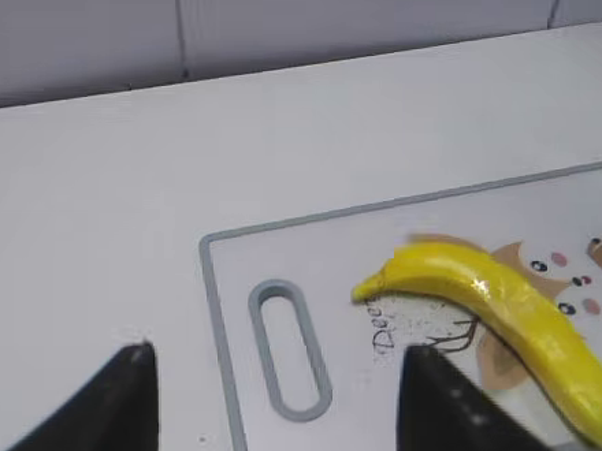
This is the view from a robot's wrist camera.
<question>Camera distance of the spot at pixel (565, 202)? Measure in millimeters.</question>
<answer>546 mm</answer>
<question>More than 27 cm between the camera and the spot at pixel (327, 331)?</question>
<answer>yes</answer>
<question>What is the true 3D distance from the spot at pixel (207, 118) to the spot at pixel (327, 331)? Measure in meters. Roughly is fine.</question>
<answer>0.28 m</answer>
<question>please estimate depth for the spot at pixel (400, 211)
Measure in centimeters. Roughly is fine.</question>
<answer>55 cm</answer>
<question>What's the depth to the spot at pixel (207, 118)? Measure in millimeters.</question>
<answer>646 mm</answer>
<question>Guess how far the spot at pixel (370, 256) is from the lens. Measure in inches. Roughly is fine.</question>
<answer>20 in</answer>
